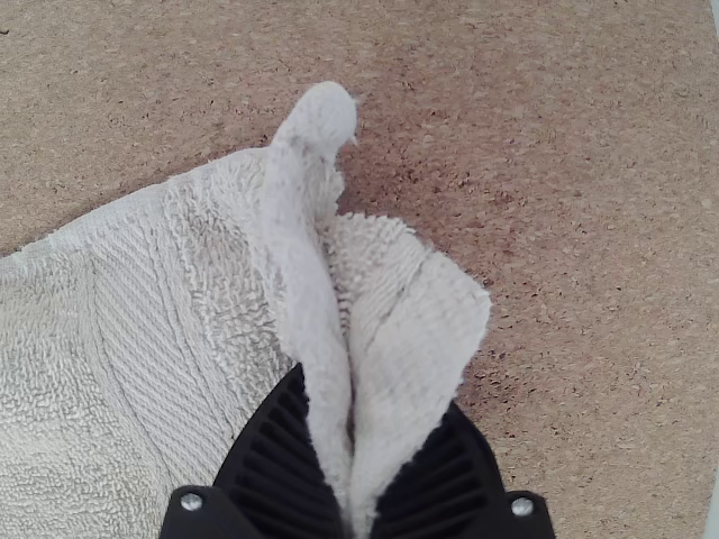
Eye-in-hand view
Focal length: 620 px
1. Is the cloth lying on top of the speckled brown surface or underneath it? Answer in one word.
On
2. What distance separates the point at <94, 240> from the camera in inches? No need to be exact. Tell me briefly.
Around 5 in.
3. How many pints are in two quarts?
Four pints
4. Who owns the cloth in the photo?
The photo can't tell me that.
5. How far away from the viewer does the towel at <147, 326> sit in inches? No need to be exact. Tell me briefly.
Approximately 5 in.
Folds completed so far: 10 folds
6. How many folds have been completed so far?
10 folds
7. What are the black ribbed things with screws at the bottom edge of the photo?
The gripper's fingers
